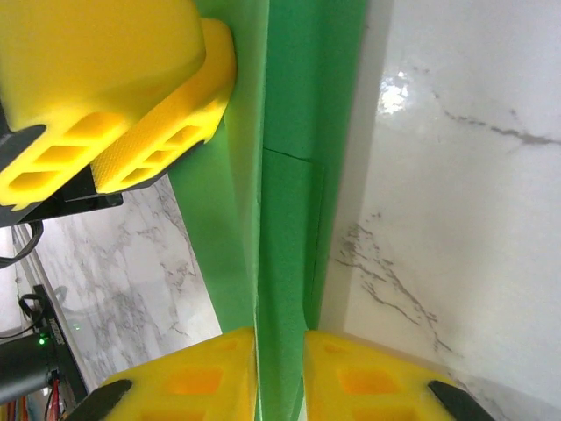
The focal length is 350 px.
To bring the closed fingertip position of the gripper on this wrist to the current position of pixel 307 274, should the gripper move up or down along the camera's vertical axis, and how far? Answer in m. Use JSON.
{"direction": "up", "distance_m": 0.020}

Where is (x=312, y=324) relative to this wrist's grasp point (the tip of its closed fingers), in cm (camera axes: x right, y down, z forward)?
(0.8, -0.6, 0.1)

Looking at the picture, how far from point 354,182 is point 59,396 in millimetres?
453

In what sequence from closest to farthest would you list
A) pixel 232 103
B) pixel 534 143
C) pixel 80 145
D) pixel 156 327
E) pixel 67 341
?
pixel 534 143
pixel 80 145
pixel 232 103
pixel 156 327
pixel 67 341

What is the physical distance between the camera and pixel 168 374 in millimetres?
68

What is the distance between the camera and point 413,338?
74 millimetres

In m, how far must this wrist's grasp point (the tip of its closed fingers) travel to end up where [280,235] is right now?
0.030

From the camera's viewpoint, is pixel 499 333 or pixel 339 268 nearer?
pixel 499 333

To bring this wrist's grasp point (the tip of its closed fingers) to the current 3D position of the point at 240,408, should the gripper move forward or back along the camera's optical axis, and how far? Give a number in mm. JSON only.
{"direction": "back", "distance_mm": 29}

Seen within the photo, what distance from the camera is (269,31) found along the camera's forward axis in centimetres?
8.5

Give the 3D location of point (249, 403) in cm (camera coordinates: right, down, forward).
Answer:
(-0.7, 4.2, 7.6)

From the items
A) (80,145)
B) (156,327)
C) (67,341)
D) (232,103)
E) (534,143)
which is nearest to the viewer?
(534,143)

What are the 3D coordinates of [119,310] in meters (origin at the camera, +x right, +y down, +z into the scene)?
(-0.103, 0.062, 0.221)

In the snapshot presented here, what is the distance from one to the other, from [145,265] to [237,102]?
0.116m

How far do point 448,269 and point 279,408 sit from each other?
0.071m

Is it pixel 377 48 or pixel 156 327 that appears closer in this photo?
pixel 377 48

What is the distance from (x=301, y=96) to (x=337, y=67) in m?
0.011

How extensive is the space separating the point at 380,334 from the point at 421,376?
15 millimetres

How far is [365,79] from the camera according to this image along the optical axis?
0.074m

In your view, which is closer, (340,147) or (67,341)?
(340,147)

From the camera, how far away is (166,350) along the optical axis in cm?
17.4

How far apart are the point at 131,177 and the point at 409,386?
0.099 metres

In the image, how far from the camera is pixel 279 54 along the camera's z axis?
0.282 feet

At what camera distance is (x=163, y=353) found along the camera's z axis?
7.00 inches

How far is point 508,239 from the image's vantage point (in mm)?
59

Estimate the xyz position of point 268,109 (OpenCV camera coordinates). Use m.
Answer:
(-0.003, -0.028, 0.092)

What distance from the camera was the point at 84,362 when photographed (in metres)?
0.324
